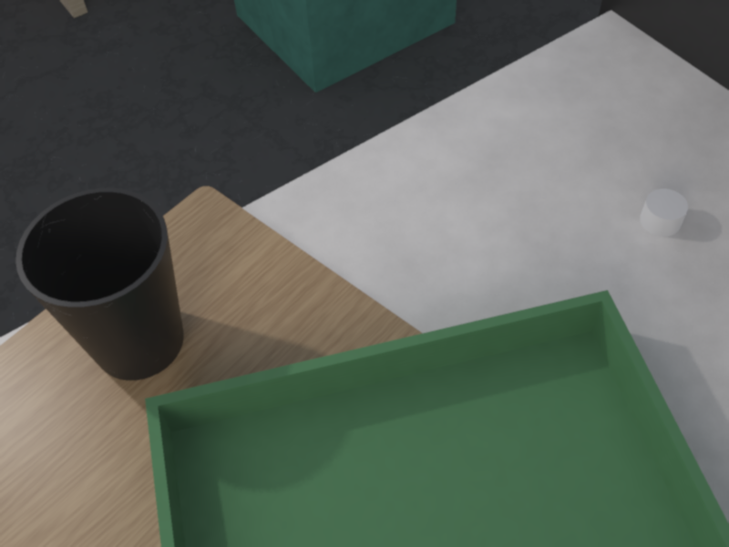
Comparing the cup at [100, 264] with pixel [309, 18], the nearer to the camera is the cup at [100, 264].
distance from the cup at [100, 264] to pixel [268, 442] is roughly 5.9in
In the real scene, pixel [267, 487] and pixel [371, 82] are separated by 58.8in, point to point.
